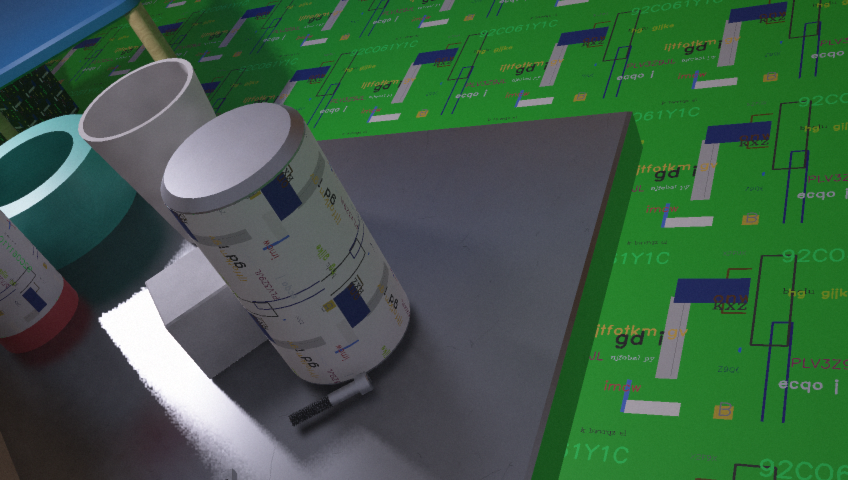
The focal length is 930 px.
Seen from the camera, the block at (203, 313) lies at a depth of 18in.
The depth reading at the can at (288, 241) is 15in.
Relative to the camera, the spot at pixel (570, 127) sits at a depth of 20in.
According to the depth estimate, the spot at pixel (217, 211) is 14in from the camera.
